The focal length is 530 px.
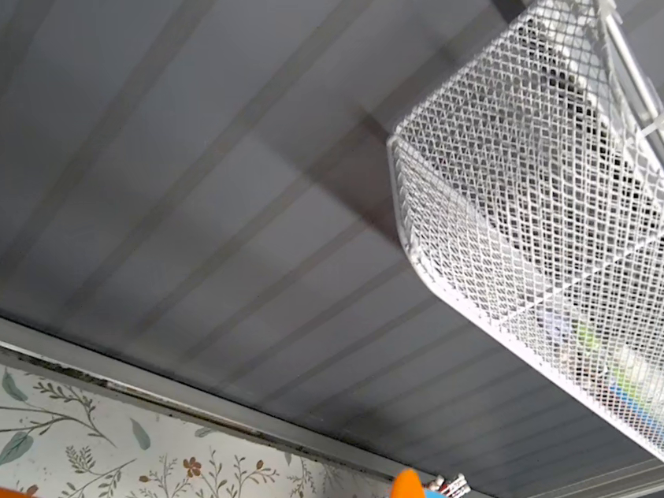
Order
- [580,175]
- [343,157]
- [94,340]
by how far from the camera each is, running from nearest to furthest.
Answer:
[580,175] → [343,157] → [94,340]

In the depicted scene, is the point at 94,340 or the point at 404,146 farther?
the point at 94,340

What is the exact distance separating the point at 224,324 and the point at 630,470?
0.72m

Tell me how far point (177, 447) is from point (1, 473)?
0.473ft

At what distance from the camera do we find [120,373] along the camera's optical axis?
20.33 inches

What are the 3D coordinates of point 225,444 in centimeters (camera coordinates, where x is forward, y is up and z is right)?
(54.2, -19.0, -10.8)

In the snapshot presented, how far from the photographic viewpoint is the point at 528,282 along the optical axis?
24.8cm

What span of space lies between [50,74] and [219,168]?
10.3 centimetres

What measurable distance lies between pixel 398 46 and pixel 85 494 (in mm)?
395

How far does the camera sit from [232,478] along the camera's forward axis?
0.53 m

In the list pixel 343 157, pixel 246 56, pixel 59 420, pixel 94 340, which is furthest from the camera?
pixel 94 340

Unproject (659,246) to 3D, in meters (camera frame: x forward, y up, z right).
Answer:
(0.231, 0.001, 0.150)

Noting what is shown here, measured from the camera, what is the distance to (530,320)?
0.882 ft

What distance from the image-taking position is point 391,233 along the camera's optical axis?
0.42 meters

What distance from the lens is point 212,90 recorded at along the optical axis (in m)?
0.33

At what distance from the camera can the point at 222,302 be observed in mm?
477

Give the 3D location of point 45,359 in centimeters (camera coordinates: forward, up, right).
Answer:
(47.4, -9.2, -24.5)

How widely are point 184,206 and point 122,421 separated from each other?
210 mm

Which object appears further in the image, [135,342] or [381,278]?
[135,342]

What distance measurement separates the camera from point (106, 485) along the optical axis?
0.45 m

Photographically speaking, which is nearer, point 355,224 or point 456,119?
point 456,119

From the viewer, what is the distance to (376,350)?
534 millimetres

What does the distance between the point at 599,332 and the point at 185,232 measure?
0.29m
